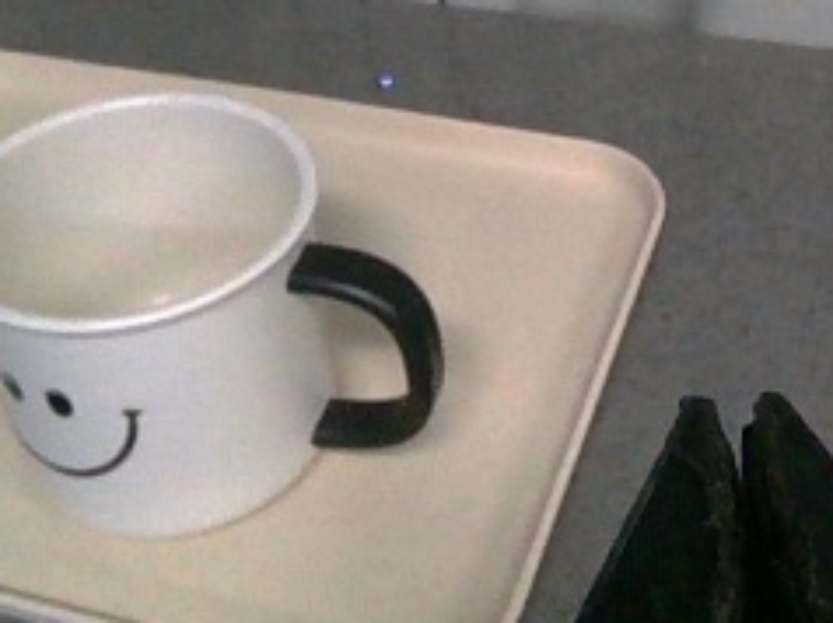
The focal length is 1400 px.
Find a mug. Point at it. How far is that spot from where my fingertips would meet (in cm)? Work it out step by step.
Where the fingertips would meet: at (734, 438), depth ~ 10.0 cm
Mug: at (127, 264), depth ~ 39.8 cm
Ahead = object depth - fingertip depth = 39.8 - 10.0 = 29.8 cm
Right of the fingertips ~ -15.0 cm
Down from the fingertips ~ 1.7 cm
Total distance = sqrt(ahead**2 + right**2 + down**2) = sqrt(29.8**2 + (-15.0)**2 + 1.7**2) = 33.4 cm
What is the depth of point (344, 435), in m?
0.385
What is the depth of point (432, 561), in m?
0.370
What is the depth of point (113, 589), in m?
0.362
